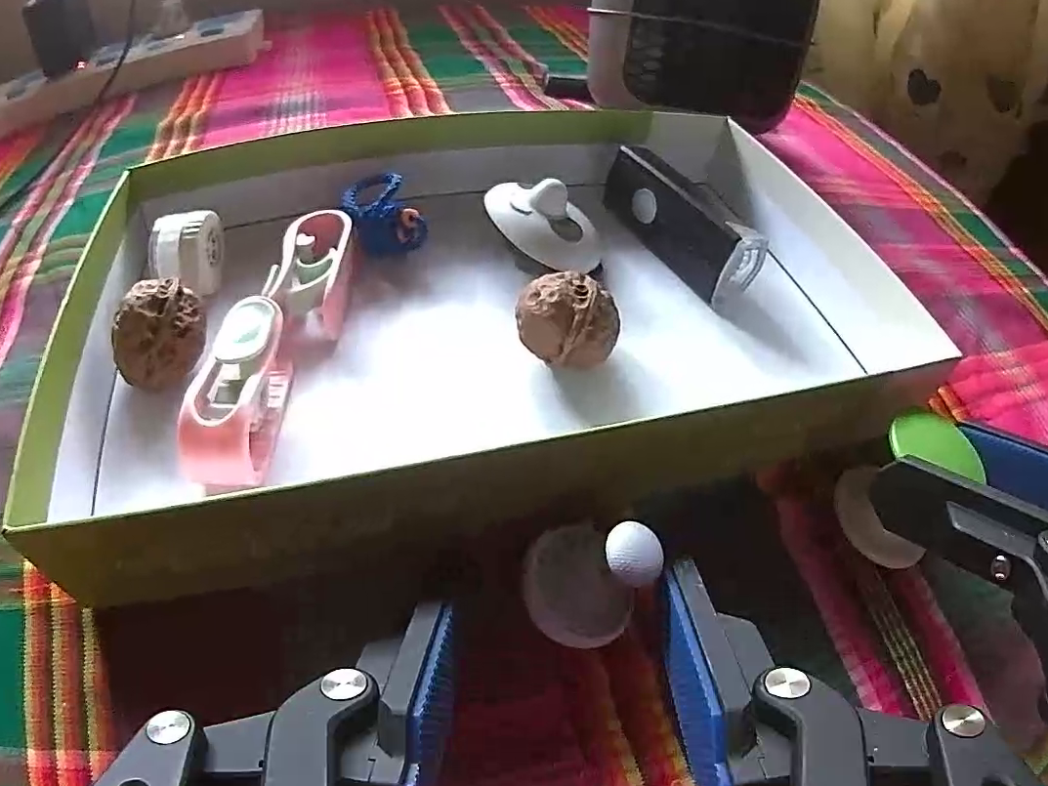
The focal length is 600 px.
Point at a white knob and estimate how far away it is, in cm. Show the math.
Pixel: (633, 554)
Opposite edges: (627, 520), (641, 587)
Size in pixels = √((641 − 627)² + (587 − 520)²) = 68 px
Real size ≈ 1.2 cm
Distance = focal length × real size / size in pixels = 600 × 1.2 / 68 = 10.6 cm
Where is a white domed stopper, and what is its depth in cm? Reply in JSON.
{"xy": [548, 227], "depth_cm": 17.9}
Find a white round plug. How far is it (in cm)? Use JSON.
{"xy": [187, 251], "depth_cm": 15.0}
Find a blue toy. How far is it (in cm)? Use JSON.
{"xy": [382, 217], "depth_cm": 17.8}
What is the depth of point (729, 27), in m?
0.24
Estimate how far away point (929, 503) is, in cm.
11.5
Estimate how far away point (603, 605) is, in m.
0.12
